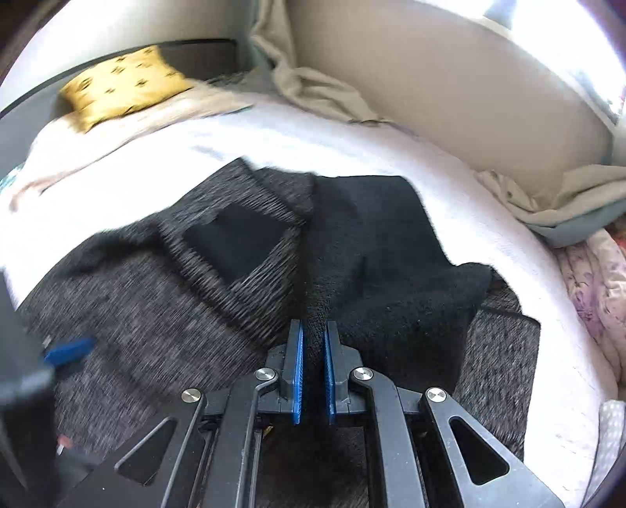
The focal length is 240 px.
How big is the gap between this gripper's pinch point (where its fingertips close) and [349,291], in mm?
46

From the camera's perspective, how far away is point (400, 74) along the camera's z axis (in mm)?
573

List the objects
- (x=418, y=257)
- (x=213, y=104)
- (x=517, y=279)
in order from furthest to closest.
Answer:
(x=213, y=104)
(x=517, y=279)
(x=418, y=257)

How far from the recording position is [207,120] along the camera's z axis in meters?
0.479

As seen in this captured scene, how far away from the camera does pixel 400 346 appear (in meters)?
0.134

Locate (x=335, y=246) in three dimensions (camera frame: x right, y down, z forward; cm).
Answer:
(1.9, -1.5, 18.5)

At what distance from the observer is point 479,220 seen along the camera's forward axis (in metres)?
0.401

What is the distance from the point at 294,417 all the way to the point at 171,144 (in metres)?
0.502

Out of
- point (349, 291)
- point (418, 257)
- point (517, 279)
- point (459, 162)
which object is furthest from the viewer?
point (459, 162)

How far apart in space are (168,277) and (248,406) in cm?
16.0

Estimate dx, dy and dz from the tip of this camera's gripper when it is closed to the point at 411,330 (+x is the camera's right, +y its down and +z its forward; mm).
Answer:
(61, 4, 9)

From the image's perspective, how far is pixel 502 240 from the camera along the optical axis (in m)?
0.370

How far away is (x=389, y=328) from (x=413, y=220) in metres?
0.132

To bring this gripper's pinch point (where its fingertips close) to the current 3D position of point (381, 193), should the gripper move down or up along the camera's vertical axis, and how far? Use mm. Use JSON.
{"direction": "up", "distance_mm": 115}

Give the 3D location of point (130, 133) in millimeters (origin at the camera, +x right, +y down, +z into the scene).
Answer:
(-408, -302, 370)

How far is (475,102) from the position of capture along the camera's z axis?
502 mm

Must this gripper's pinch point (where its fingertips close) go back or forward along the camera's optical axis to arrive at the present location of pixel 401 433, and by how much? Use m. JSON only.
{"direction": "back", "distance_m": 0.080}

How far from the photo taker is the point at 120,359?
11.4cm

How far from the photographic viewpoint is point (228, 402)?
6.3cm

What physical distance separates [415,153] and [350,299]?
580 millimetres

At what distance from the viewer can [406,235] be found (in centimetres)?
21.4

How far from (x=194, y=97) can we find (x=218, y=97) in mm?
73

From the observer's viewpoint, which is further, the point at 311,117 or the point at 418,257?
the point at 311,117

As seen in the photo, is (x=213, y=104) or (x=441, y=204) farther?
(x=213, y=104)

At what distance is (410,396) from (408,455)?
0.028 meters

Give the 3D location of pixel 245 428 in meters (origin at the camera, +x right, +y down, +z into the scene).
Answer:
(-0.017, 0.043, 0.052)
